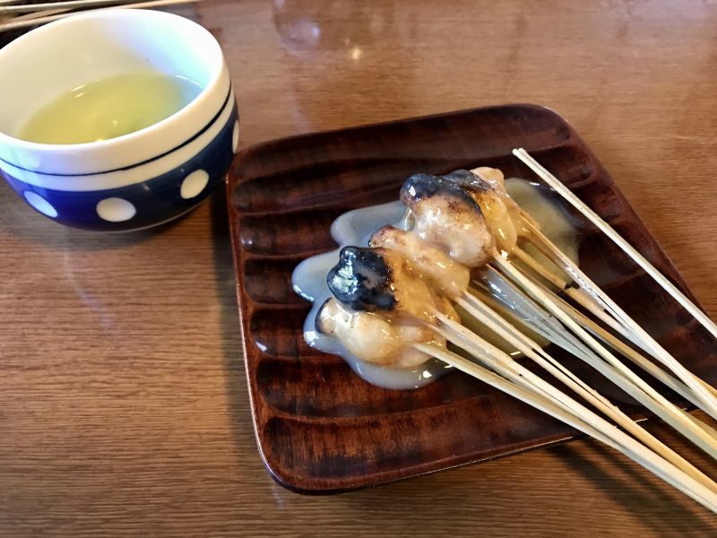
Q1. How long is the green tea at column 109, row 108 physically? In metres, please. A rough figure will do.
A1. 0.07m end to end.

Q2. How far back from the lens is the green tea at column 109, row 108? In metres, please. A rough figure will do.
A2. The green tea at column 109, row 108 sits about 0.33m away.

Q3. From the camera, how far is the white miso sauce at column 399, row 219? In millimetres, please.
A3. Close to 320mm.

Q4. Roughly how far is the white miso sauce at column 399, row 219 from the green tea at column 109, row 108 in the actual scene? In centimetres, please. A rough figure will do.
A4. About 12cm apart.

